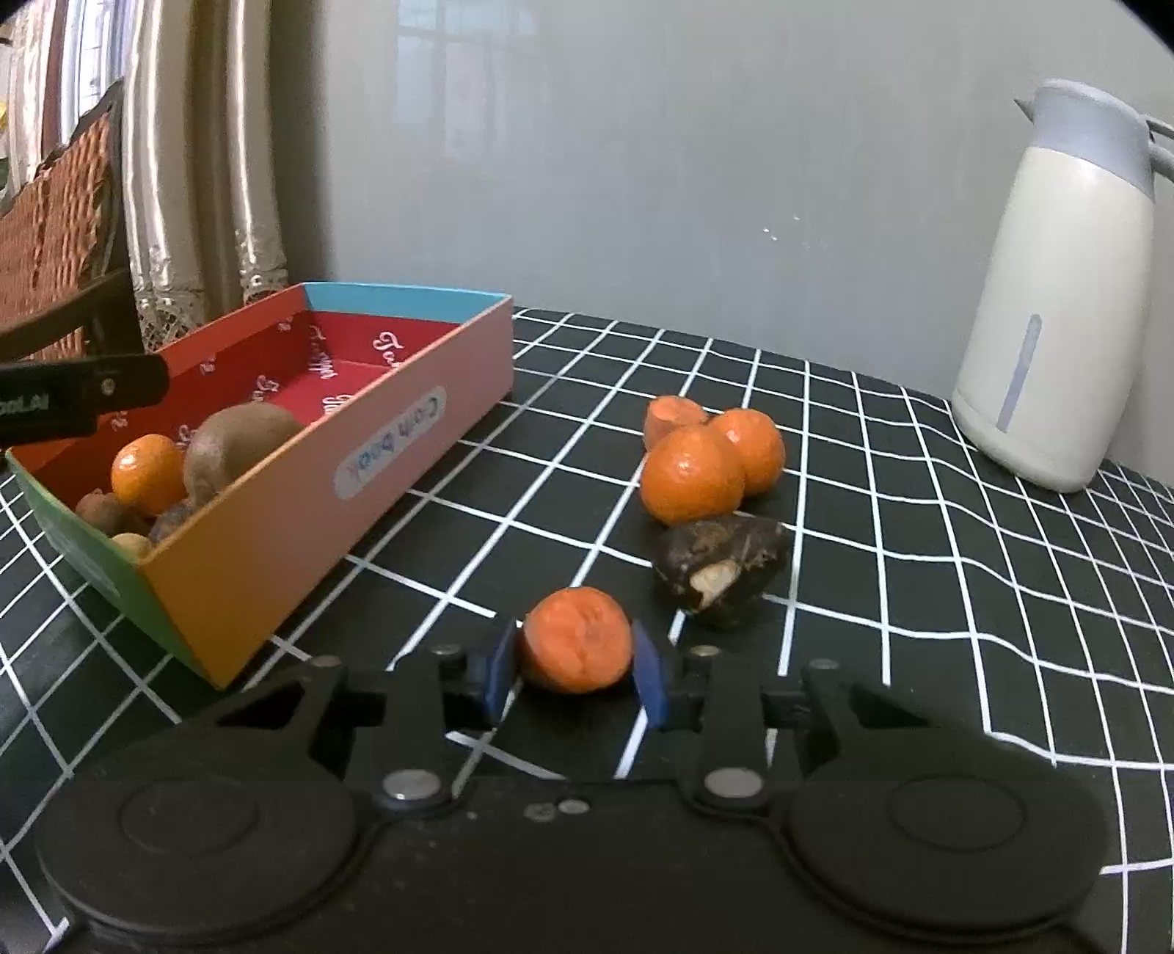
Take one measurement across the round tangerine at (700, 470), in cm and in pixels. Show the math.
Physical span ≈ 3.9 cm
Edge pixels: (641, 482), (740, 463)
Span in the image = sqrt((740 - 641)^2 + (482 - 463)^2) = 101 px
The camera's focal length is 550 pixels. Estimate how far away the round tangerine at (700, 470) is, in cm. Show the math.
Distance from the camera = focal length * physical span / span in the image = 550 * 3.9 / 101 = 21.2 cm
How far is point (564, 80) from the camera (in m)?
0.375
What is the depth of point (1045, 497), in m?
0.255
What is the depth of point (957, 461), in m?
0.279
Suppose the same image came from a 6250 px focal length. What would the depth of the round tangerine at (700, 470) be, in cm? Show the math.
Distance from the camera = focal length * physical span / span in the image = 6250 * 3.9 / 101 = 241.3 cm
